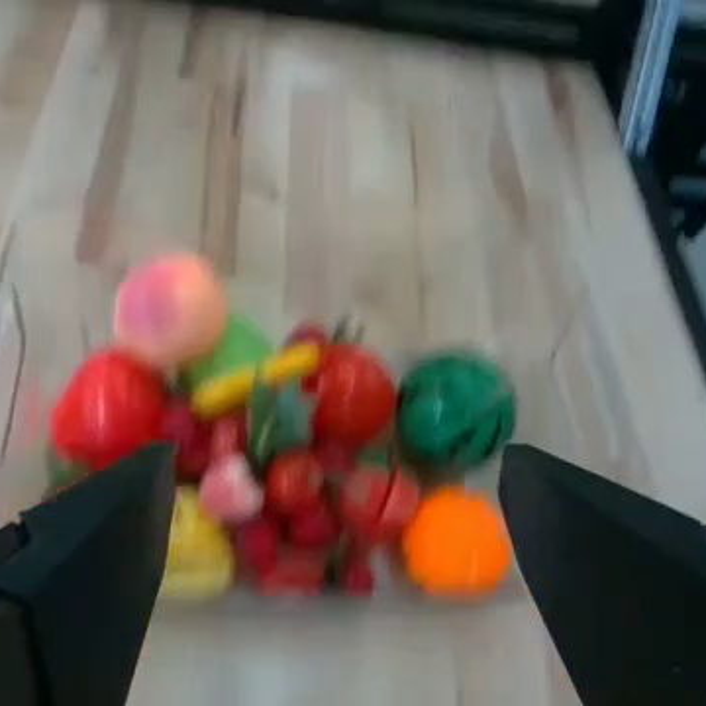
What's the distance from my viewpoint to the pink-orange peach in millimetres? 280 mm
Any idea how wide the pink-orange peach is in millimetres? 53 mm
